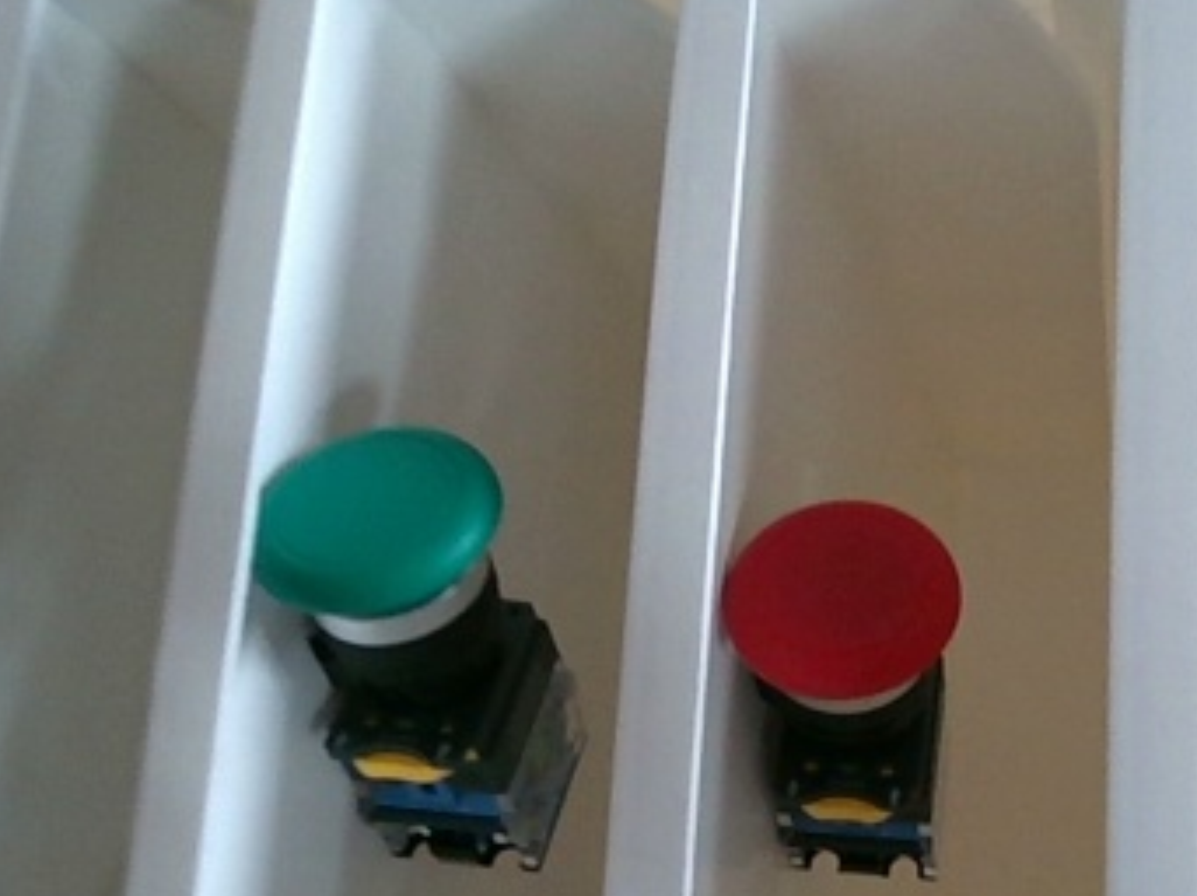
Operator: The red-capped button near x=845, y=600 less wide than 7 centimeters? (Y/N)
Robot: Y
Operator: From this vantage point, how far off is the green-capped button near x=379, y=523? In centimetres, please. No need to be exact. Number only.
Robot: 20
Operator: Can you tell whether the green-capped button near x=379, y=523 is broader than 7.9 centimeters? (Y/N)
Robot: N
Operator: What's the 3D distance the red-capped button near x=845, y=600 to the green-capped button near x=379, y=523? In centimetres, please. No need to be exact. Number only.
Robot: 7
